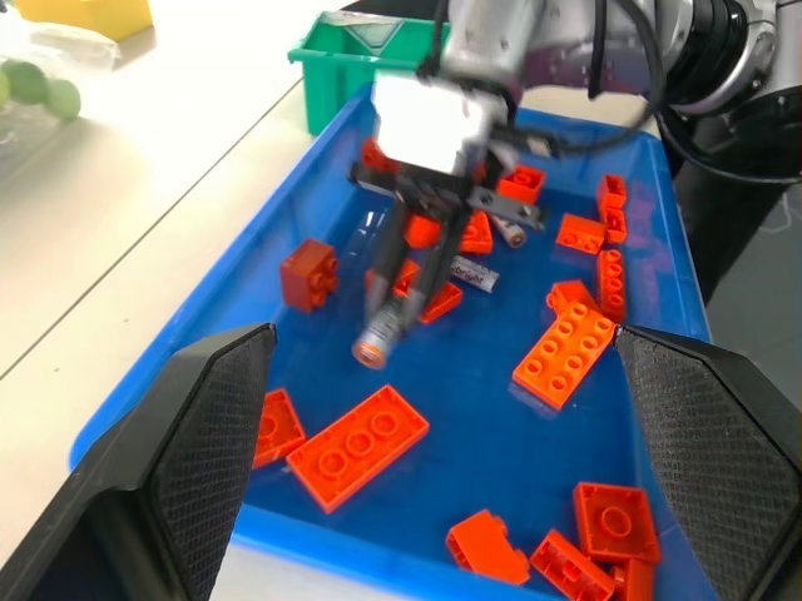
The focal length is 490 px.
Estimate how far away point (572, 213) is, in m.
0.374
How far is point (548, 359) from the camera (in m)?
0.264
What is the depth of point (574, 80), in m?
0.267
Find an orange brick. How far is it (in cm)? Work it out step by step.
Pixel: (560, 359)
Edge pixels: (542, 336), (588, 370)
Span in pixels = √((588 - 542)² + (370 - 336)²) = 57 px
Physical span ≈ 2.9 cm
Depth = focal length × physical span / span in pixels = 490 × 2.9 / 57 = 24.9 cm
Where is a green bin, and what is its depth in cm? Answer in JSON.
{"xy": [348, 44], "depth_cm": 47.3}
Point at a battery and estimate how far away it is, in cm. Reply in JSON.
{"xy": [474, 274], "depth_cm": 31.0}
